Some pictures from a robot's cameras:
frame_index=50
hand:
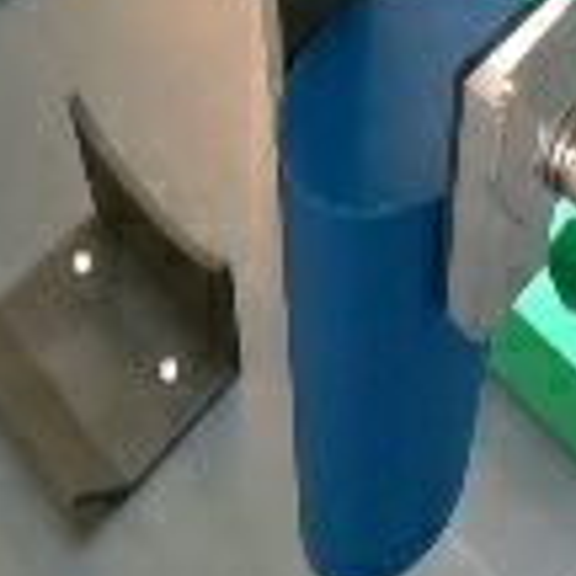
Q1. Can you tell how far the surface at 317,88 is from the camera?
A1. About 134 mm.

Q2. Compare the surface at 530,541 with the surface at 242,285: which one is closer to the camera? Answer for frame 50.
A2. The surface at 530,541.

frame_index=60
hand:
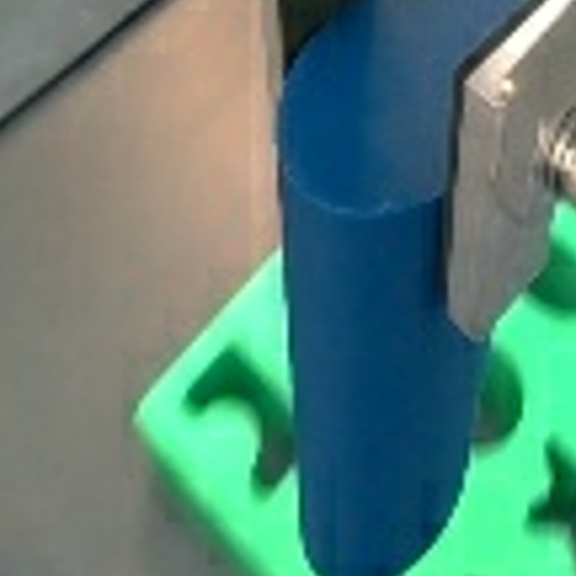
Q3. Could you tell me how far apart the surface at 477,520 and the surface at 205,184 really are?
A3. About 253 mm.

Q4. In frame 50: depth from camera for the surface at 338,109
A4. About 131 mm.

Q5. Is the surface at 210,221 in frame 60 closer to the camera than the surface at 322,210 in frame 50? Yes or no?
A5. No.

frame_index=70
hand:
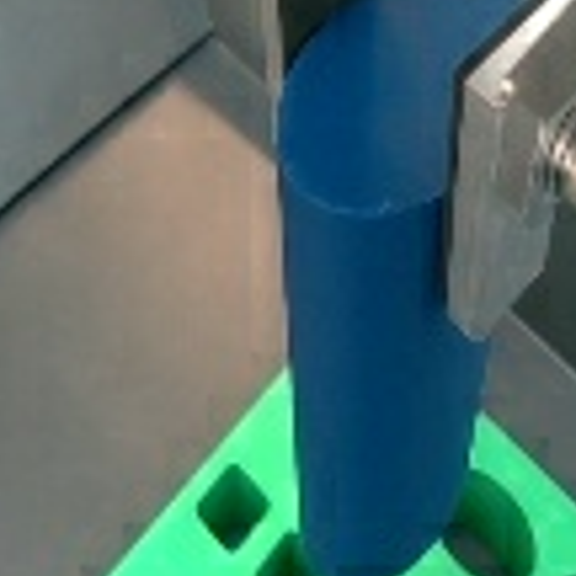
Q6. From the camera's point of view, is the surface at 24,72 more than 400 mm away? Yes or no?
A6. Yes.

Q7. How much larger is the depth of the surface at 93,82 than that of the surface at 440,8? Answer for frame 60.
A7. About 442 mm.

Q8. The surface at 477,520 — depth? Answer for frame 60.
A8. About 379 mm.

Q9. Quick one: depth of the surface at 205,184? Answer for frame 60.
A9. About 545 mm.

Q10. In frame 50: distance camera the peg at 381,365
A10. About 145 mm.

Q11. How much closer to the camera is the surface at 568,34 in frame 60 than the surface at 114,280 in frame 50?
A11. 377 mm.

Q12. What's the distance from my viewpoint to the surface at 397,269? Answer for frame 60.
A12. About 128 mm.

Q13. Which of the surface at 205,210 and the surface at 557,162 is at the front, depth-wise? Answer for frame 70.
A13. The surface at 557,162.

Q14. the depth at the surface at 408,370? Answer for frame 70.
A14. About 148 mm.

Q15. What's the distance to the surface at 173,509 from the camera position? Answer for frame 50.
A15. About 423 mm.

